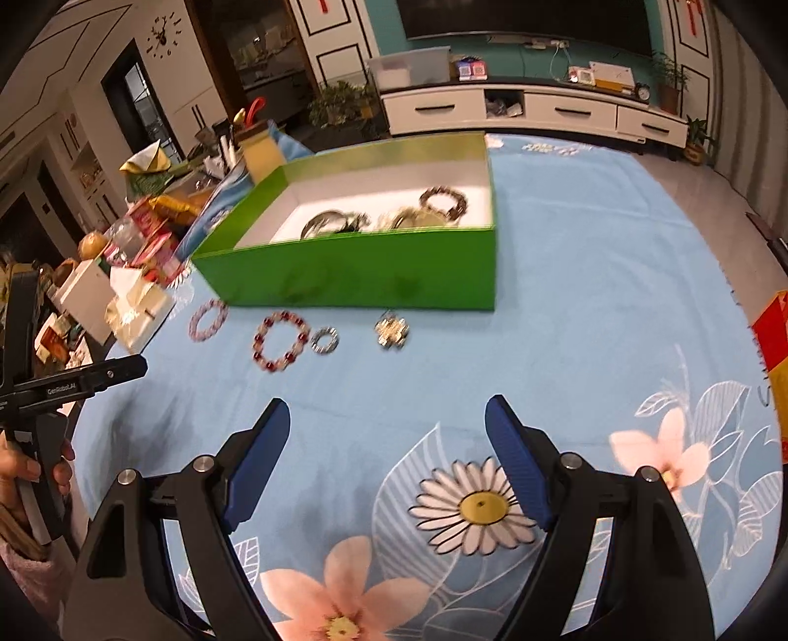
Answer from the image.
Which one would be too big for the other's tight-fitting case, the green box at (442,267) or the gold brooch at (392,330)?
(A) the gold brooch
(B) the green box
B
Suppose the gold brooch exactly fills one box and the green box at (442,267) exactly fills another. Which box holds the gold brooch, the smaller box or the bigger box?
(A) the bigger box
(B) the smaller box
B
